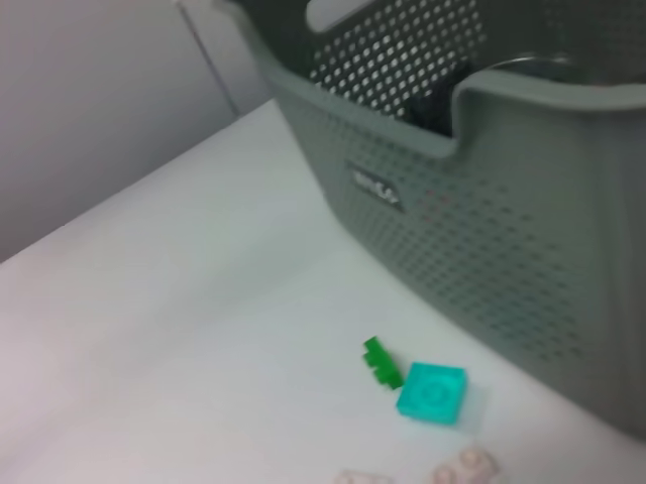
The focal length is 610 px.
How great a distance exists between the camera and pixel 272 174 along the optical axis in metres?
0.607

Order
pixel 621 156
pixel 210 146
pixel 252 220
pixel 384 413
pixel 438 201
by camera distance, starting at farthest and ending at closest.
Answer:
pixel 210 146
pixel 252 220
pixel 384 413
pixel 438 201
pixel 621 156

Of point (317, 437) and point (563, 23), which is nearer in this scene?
point (317, 437)

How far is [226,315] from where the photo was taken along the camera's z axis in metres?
0.471

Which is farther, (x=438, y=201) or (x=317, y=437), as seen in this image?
(x=317, y=437)

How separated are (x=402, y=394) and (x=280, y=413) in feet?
0.273

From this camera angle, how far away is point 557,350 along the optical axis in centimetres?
28.0

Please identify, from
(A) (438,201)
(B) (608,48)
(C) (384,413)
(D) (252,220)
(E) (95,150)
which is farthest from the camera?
(E) (95,150)

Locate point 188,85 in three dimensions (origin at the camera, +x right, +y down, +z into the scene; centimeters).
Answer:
(-18.7, -21.2, 81.4)

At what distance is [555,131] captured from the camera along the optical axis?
7.31 inches

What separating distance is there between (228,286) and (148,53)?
16.45 inches

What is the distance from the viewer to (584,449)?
11.69 inches

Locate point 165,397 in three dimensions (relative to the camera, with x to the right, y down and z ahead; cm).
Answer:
(-11.5, 10.7, 43.0)

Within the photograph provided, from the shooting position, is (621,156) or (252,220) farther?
(252,220)

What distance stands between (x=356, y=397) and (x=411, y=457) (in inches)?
2.11

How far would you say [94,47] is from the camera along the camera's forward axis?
2.446ft

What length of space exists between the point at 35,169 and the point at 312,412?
1.901 ft

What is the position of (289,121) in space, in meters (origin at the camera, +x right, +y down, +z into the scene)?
(-0.028, -0.086, 0.426)

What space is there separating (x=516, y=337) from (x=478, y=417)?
53 mm

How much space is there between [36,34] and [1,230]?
10.19 inches

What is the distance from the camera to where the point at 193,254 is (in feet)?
1.809

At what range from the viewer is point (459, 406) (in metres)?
0.335

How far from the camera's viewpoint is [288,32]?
0.453 m
